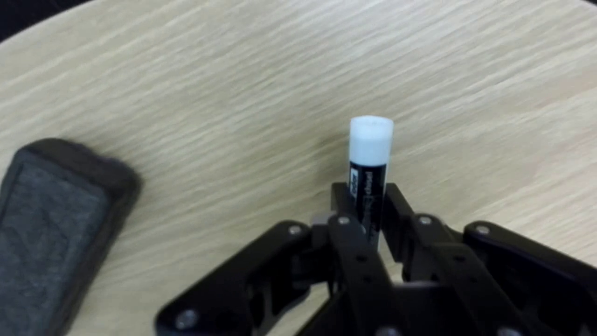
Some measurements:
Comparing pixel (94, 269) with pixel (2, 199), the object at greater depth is pixel (94, 269).
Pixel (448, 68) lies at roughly 177 mm from the camera.
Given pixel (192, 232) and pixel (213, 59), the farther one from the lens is pixel (192, 232).
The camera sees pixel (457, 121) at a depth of 186 mm.
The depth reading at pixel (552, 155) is 194 mm.
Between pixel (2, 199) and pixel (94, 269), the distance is 60 mm.
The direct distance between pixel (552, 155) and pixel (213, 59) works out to 194 mm.
